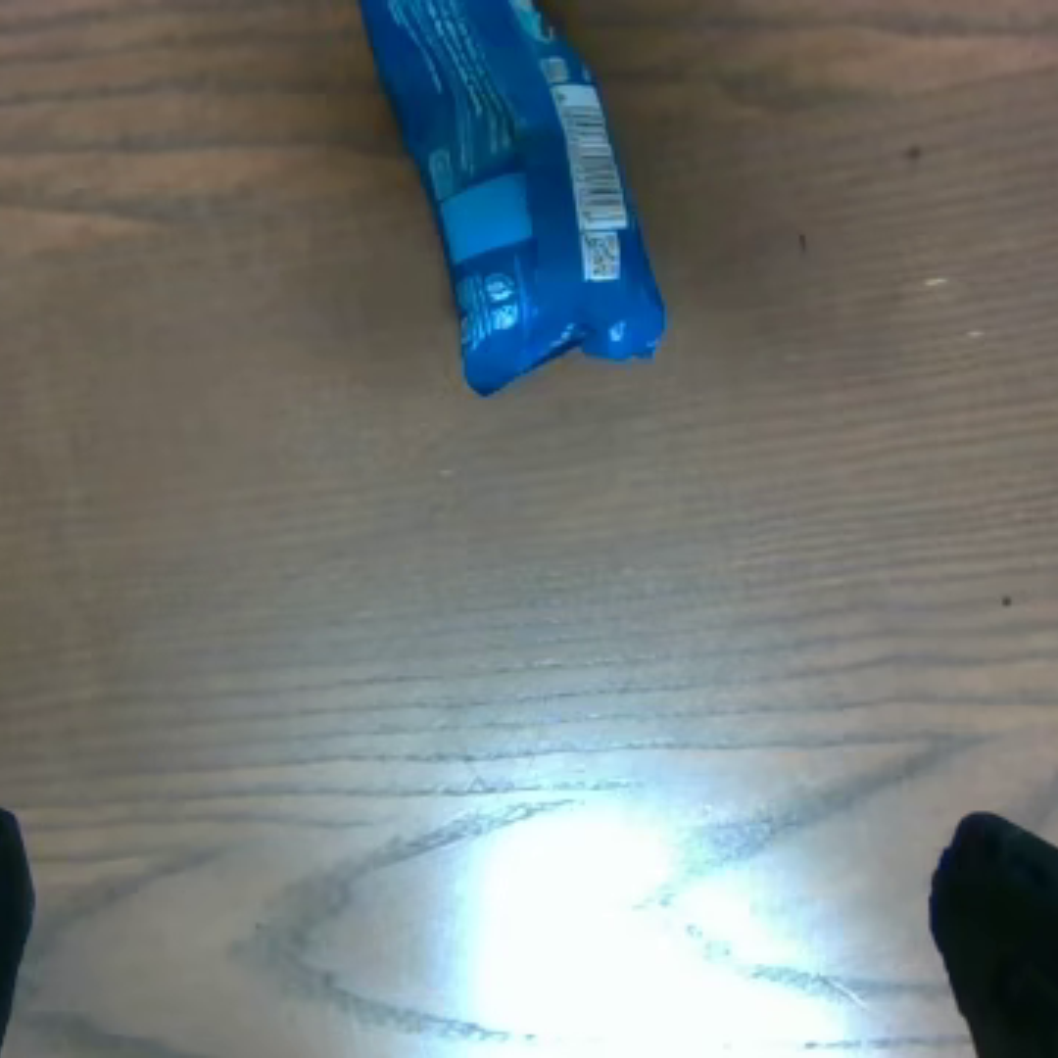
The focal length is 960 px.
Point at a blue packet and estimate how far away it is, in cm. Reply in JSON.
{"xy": [489, 86], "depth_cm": 23.2}
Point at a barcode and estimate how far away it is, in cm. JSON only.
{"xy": [580, 116], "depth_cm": 23.2}
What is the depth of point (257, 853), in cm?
28.3
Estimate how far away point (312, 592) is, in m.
0.277
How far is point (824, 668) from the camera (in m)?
0.271
